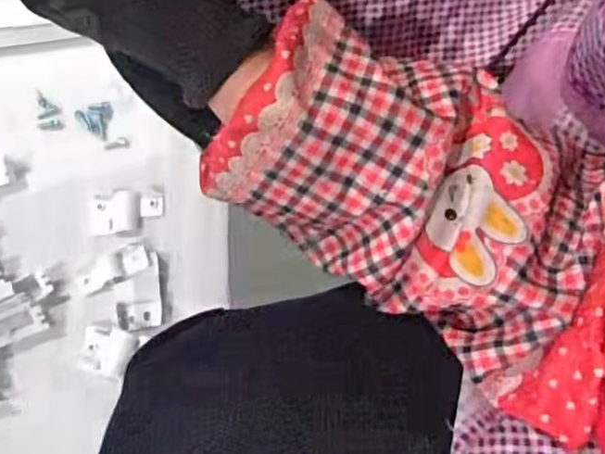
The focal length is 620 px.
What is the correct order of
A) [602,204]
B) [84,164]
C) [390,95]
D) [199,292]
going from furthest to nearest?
[84,164] → [199,292] → [602,204] → [390,95]

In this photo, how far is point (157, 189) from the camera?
751 millimetres

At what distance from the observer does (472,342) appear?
0.877ft

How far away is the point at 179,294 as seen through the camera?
70.2cm

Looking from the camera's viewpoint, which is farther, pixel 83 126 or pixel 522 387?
pixel 83 126

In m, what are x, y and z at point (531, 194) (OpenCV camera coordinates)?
(0.092, -0.013, 0.255)

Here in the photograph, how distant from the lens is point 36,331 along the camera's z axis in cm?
69.2

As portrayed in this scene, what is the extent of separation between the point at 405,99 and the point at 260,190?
0.07 meters

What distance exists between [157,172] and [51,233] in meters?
0.14

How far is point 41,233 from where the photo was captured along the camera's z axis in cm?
73.0

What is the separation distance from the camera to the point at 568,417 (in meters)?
0.25

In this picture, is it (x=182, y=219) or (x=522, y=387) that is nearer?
(x=522, y=387)

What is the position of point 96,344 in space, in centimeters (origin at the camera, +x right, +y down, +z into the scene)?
(-23.2, 13.2, 68.9)

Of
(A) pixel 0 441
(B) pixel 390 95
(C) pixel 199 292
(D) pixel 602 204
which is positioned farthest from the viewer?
(A) pixel 0 441

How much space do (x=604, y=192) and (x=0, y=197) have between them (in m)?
0.68

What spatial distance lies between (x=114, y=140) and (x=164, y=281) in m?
0.19

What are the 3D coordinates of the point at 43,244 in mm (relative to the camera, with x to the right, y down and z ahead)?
(-308, 20, 725)

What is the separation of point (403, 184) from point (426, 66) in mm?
64

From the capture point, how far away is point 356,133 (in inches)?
9.27

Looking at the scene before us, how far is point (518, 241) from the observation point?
24.7 cm

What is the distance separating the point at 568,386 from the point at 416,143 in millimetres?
111

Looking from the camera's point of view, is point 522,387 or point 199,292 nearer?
point 522,387

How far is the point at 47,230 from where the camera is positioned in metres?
0.73
